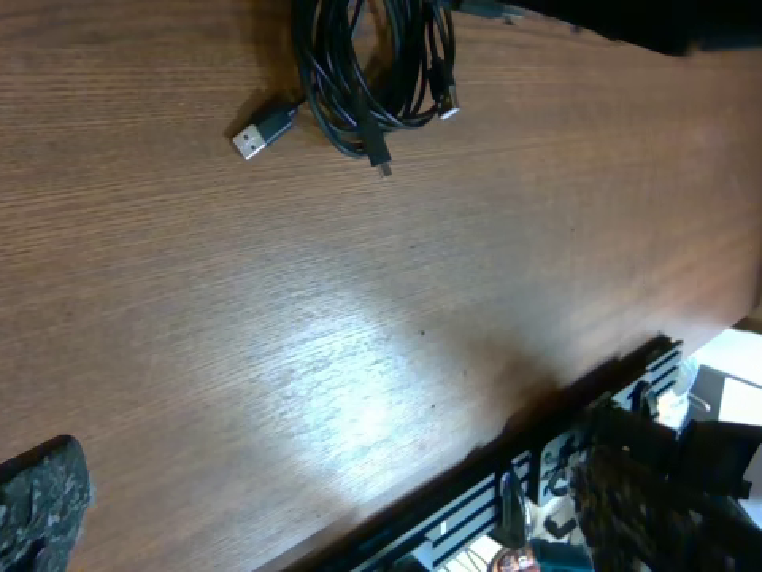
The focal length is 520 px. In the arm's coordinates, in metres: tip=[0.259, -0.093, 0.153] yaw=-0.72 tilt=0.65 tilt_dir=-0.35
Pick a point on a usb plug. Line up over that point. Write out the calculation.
Usb plug: pixel (250, 140)
Going straight down, the gripper lands at: (120, 288)
Error right in the picture ≈ 0.065 m
Error up in the picture ≈ 0.066 m
Picture right, in the arm's axes = (cos(yaw), sin(yaw)) = (cos(-0.72), sin(-0.72)) = (0.752, -0.659)
Picture up, in the arm's axes = (-sin(yaw), cos(yaw)) = (0.659, 0.752)
Move = error right × picture right + error up × picture up = 0.065 × (0.752, -0.659) + 0.066 × (0.659, 0.752) = (0.092, 0.007) m
Target = tip + move = (0.259, -0.093) + (0.092, 0.007) = (0.351, -0.086) m
Length of the move = √(0.092² + 0.007²) = 0.092 m
Lined up before moving (within 0.02 m)? 0.092 ≥ 0.02, so no
